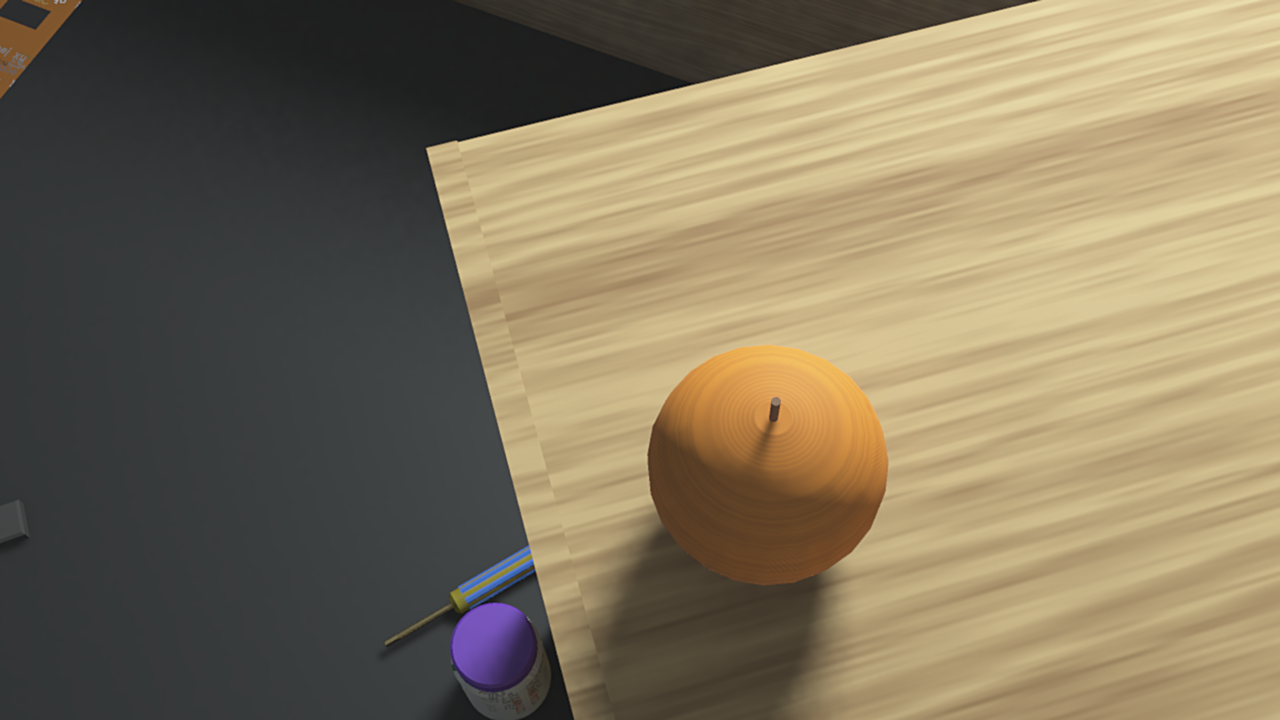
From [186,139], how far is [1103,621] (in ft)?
3.284

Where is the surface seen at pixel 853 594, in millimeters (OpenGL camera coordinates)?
(63, -69, -396)

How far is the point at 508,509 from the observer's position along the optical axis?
1.023 metres

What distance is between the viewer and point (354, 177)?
1167 millimetres

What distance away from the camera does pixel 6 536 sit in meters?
1.010

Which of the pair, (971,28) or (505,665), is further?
(505,665)

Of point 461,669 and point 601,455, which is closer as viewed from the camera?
point 601,455

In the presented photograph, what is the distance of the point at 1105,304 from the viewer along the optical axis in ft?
1.438

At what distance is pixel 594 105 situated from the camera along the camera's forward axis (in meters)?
1.196

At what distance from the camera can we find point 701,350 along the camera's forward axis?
434 mm

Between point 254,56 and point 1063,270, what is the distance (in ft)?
3.156

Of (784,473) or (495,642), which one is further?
(495,642)

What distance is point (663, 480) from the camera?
1.201ft

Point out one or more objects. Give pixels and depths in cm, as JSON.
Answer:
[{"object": "jar", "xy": [500, 661], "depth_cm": 87.4}]

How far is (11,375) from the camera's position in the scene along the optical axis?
1.087 metres

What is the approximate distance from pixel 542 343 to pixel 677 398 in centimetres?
8.0

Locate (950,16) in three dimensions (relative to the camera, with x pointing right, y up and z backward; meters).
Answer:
(0.233, 0.257, -1.006)

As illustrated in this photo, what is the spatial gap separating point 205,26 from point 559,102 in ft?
1.134
